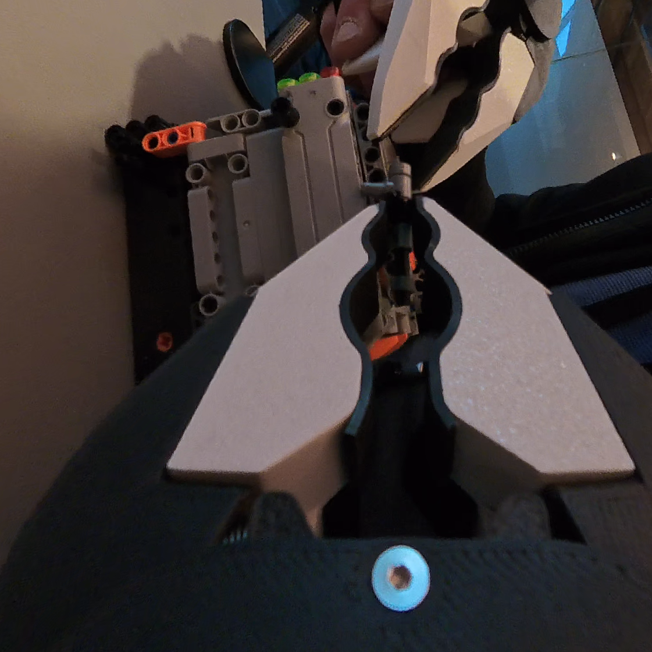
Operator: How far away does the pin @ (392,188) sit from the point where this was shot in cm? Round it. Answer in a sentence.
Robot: The photo places the pin @ (392,188) at a depth of 14 centimetres.
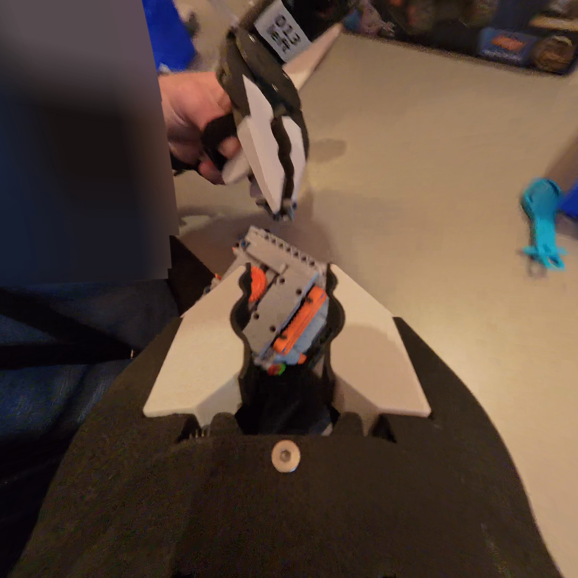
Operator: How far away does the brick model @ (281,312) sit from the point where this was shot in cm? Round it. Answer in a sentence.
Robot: The photo places the brick model @ (281,312) at a depth of 17 centimetres.
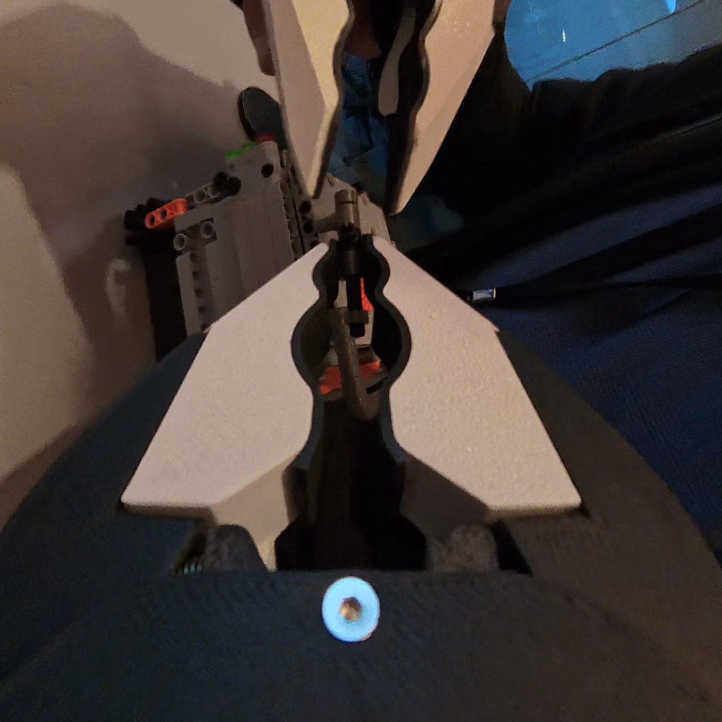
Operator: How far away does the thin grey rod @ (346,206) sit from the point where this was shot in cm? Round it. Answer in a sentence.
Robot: The photo places the thin grey rod @ (346,206) at a depth of 14 centimetres.
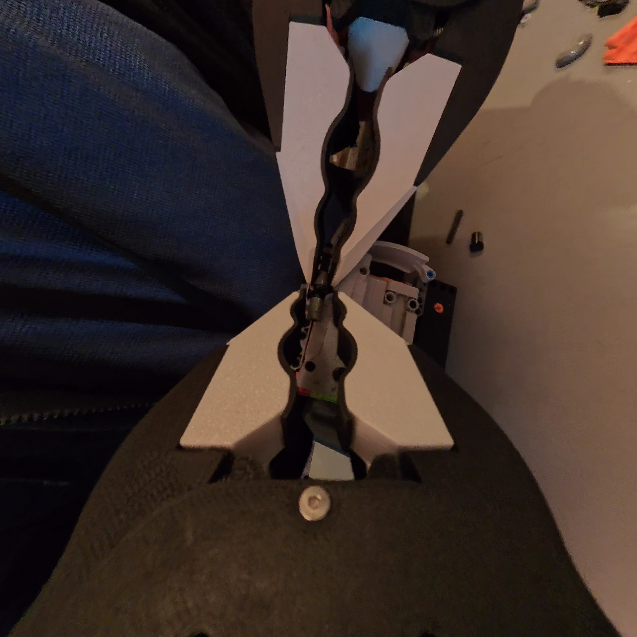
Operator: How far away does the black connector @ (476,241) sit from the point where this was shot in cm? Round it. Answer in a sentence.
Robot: The photo places the black connector @ (476,241) at a depth of 21 centimetres.
